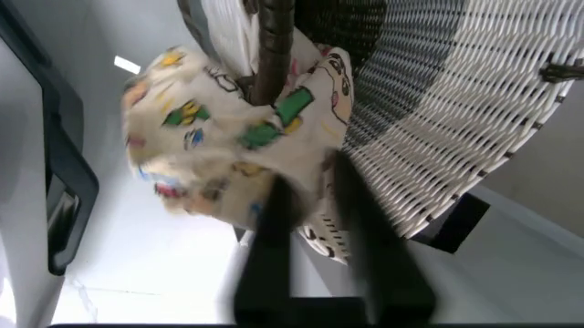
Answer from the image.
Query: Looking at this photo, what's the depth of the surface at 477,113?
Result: 317 mm
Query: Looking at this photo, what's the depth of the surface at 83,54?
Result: 494 mm
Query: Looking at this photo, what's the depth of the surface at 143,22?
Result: 504 mm
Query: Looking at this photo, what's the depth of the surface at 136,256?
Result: 704 mm
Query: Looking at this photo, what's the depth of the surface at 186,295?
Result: 807 mm
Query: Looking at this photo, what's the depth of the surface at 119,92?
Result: 538 mm
